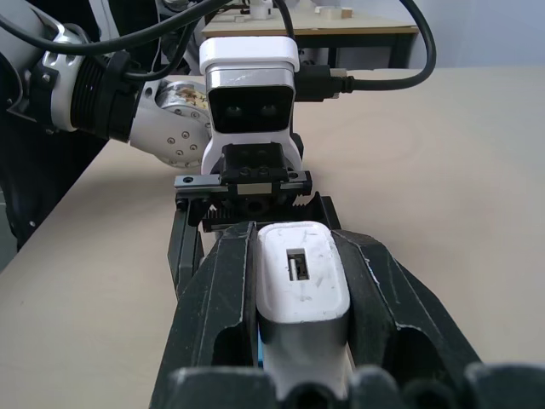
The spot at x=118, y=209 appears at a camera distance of 10 in.
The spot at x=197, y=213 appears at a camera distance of 7 in.
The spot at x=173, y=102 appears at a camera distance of 9 in.
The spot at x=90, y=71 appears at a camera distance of 8 in.
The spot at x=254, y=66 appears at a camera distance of 6 in.
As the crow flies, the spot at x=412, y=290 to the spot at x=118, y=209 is 9 in.
